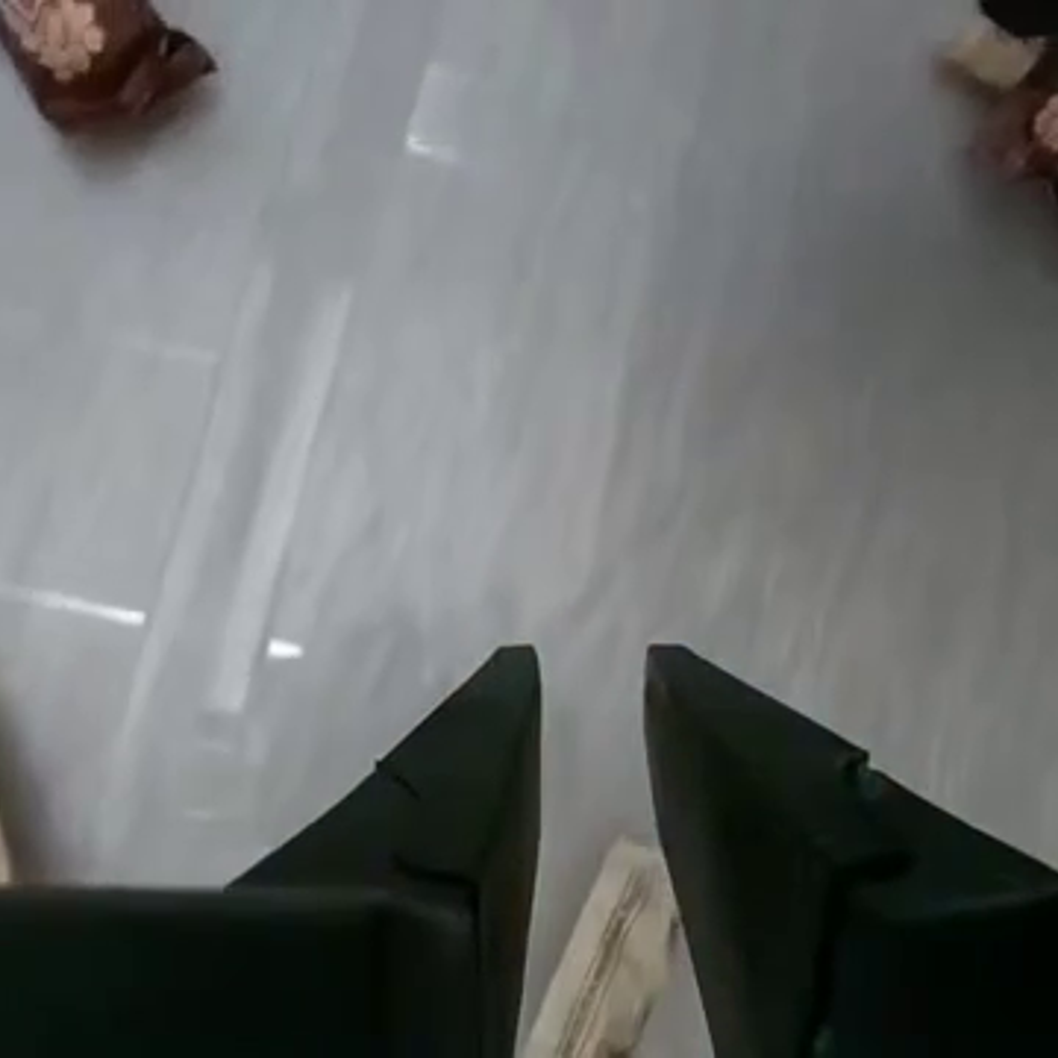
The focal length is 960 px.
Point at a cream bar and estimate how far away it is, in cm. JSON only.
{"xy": [601, 941], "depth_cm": 20.5}
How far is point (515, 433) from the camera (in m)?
0.240
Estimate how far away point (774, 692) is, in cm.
24.0
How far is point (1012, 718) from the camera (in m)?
0.248
